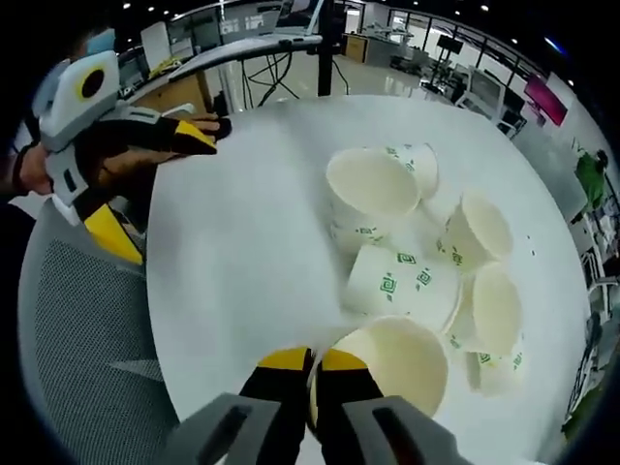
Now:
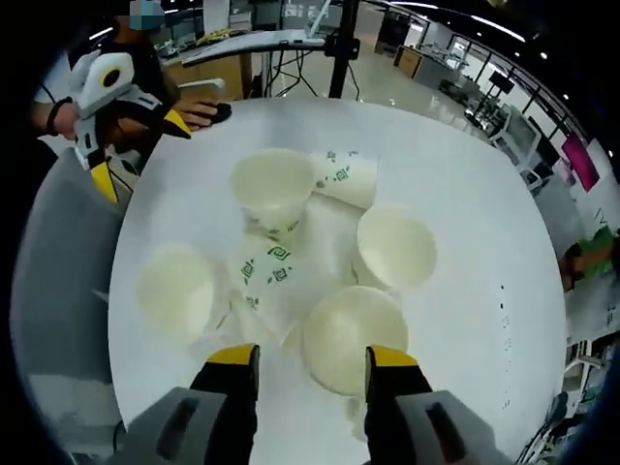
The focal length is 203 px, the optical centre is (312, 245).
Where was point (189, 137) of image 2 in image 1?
[214, 151]
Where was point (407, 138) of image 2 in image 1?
[411, 121]
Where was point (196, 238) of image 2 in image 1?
[267, 275]
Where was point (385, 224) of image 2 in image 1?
[474, 206]
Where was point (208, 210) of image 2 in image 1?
[267, 237]
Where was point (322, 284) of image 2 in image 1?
[457, 273]
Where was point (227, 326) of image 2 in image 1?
hidden
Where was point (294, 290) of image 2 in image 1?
[441, 288]
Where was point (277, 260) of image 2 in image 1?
[411, 265]
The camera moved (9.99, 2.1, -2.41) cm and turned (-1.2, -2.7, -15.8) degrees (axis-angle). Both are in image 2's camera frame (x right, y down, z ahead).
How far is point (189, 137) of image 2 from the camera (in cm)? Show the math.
Same point in image 1: (214, 151)
Lens distortion: too large to triangulate
Depth ≈ 20.4 cm
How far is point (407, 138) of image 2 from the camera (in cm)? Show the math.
Same point in image 1: (411, 121)
Lens distortion: too large to triangulate
Depth ≈ 35.6 cm
